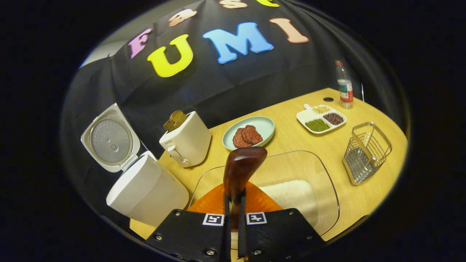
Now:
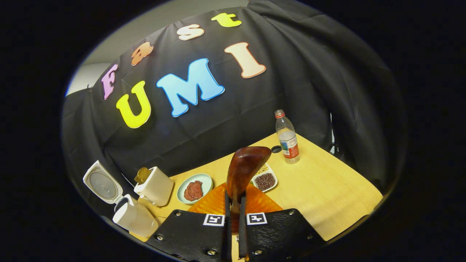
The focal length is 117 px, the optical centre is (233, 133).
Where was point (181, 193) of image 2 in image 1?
[229, 139]
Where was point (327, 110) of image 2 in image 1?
[359, 81]
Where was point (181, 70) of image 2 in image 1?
[229, 28]
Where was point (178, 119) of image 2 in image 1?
[224, 67]
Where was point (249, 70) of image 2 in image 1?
[294, 37]
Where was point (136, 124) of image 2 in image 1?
[171, 72]
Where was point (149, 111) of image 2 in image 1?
[190, 57]
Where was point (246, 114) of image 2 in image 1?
[294, 71]
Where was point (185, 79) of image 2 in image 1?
[235, 34]
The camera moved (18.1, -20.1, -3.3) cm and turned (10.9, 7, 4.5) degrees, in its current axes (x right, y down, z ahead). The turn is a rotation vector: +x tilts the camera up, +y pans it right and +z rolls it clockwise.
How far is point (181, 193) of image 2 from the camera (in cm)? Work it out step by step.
In image 1: (229, 139)
Lens distortion: too large to triangulate
Estimated depth ~ 44.3 cm
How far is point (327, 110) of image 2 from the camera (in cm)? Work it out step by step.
In image 1: (359, 81)
Lens distortion: too large to triangulate
Estimated depth ~ 48.5 cm
